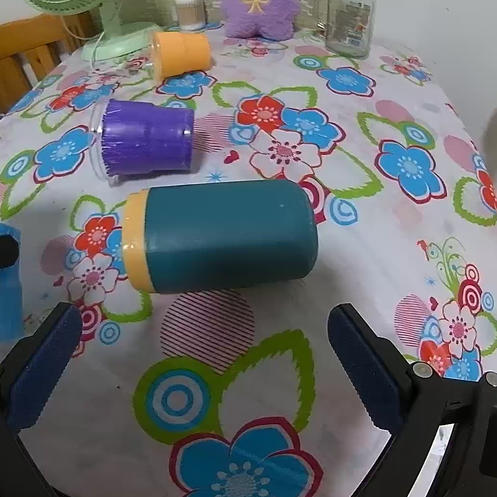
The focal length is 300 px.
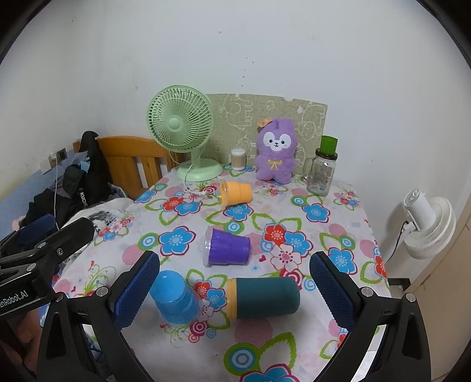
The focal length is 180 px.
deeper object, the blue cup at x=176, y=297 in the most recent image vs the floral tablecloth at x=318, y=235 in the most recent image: floral tablecloth
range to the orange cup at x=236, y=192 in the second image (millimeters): 460
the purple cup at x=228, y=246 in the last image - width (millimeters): 81
